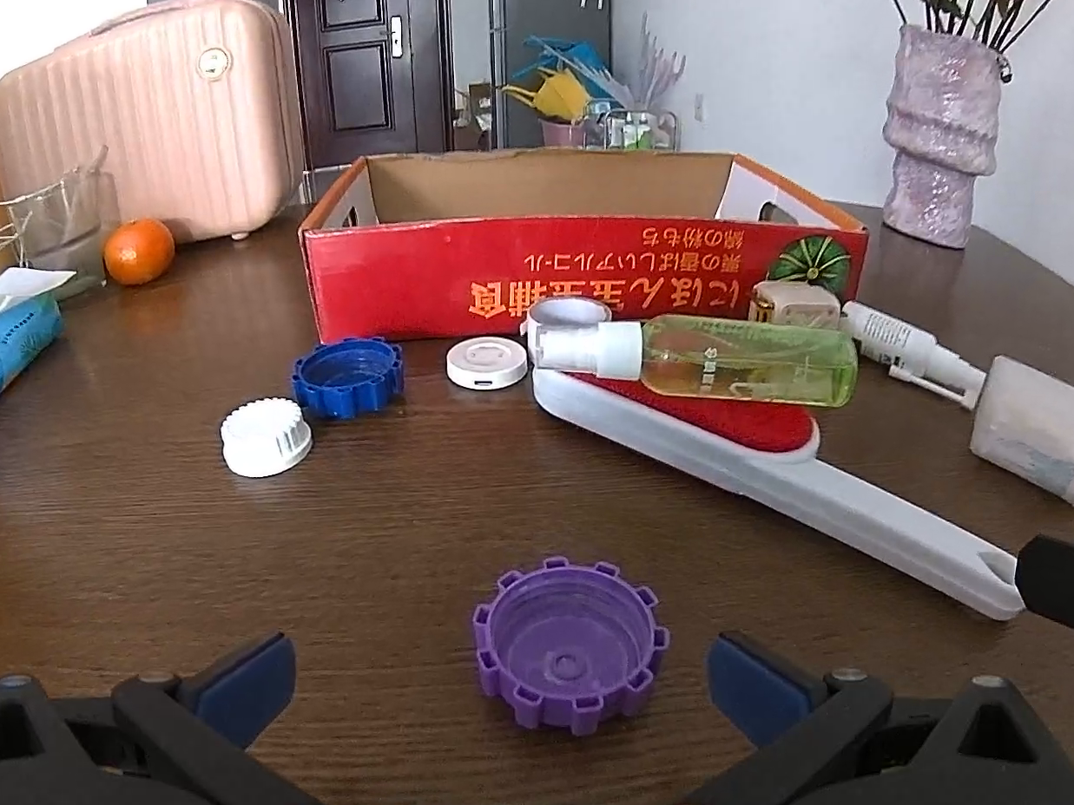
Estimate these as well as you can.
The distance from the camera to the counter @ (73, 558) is 9.1in.
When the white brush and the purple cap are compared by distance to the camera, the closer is the purple cap.
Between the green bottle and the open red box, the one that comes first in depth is the green bottle.
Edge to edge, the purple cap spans 2.1in.
